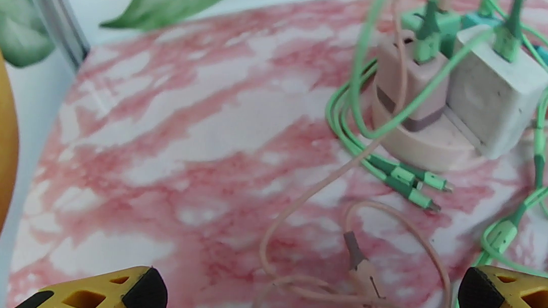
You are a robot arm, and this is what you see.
By how much should the gripper move forward to bring its tips level with the white plug at column 493, row 98? Tell me briefly.
About 3.2 in.
what sideways move puts the gripper in line with the white plug at column 493, row 98? Tell me briefly.
Looks like 4.0 in right.
Find the gripper-frame vertical offset from the pointing axis to the white plug at column 493, row 98. Answer in a sentence.
Jog 0.9 in up.
